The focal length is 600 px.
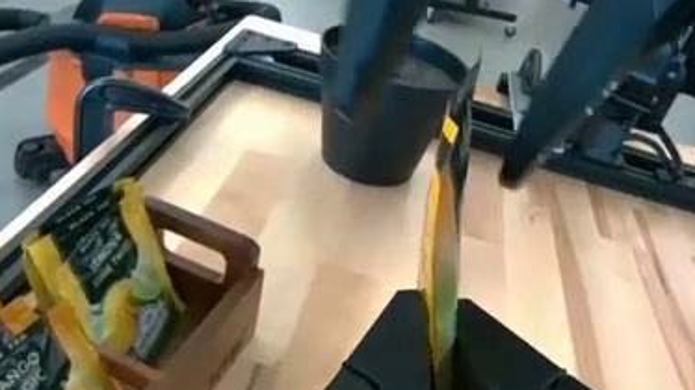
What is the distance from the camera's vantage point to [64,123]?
62.98 inches

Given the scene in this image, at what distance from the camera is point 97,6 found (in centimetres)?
152.5

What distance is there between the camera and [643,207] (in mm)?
562

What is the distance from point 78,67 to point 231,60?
3.476 ft

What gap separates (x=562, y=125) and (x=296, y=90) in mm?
502

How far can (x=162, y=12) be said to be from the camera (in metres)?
1.478

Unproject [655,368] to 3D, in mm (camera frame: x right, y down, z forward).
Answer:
(204, 115, 380)

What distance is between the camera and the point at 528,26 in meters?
3.641

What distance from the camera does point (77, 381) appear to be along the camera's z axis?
0.238m

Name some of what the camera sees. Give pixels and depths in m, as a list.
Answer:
- brown wooden tray (207, 279): 0.321 m
- packet (435, 303): 0.088 m

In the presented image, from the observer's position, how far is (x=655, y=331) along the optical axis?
1.350 ft

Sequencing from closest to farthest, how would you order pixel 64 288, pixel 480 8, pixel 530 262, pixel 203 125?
pixel 64 288, pixel 530 262, pixel 203 125, pixel 480 8

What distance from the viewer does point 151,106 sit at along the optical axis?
466mm

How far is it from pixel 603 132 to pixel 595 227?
10.3 cm

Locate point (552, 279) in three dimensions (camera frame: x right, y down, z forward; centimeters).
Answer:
(15.4, 6.3, 43.9)

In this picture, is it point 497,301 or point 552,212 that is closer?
point 497,301

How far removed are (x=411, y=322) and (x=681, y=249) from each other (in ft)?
1.673
